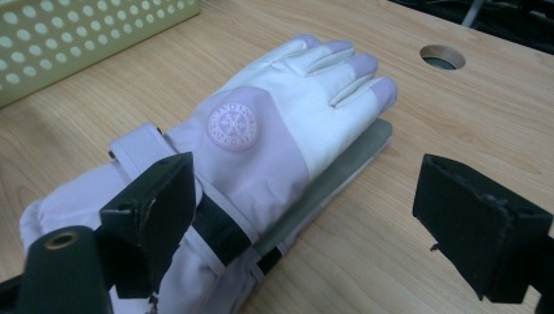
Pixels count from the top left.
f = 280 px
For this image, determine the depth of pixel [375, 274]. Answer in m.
0.182 meters
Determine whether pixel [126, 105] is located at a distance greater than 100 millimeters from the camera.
Yes
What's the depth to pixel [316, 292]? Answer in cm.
17.5 centimeters
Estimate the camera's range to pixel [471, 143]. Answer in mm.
247 millimeters
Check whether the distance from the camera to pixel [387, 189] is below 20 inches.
Yes
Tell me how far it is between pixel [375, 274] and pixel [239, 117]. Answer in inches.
5.2 inches
